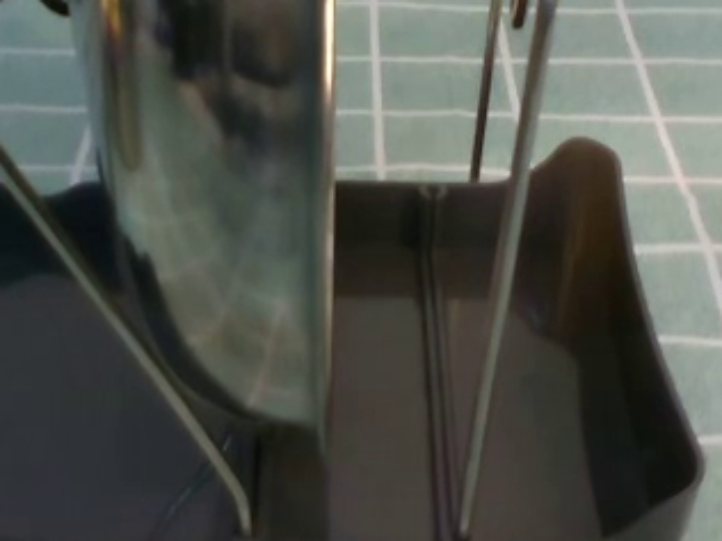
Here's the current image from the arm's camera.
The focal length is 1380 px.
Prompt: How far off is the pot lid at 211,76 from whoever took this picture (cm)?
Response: 22.1

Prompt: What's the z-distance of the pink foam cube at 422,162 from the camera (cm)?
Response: Can't see any pink foam cube

